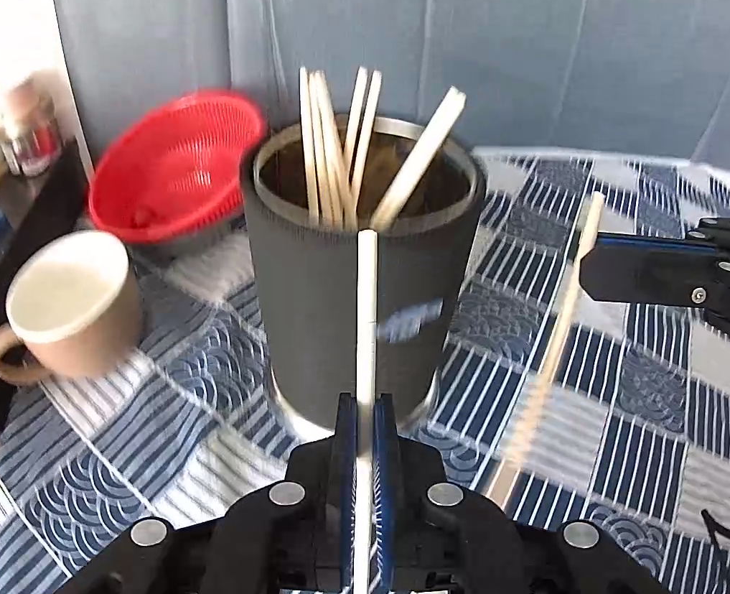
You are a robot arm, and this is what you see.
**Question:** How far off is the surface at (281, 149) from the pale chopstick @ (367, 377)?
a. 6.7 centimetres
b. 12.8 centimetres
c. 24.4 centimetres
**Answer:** b

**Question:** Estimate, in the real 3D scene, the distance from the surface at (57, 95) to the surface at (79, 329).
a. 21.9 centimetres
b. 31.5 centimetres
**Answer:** b

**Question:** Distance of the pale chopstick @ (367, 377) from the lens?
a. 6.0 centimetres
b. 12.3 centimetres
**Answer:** b

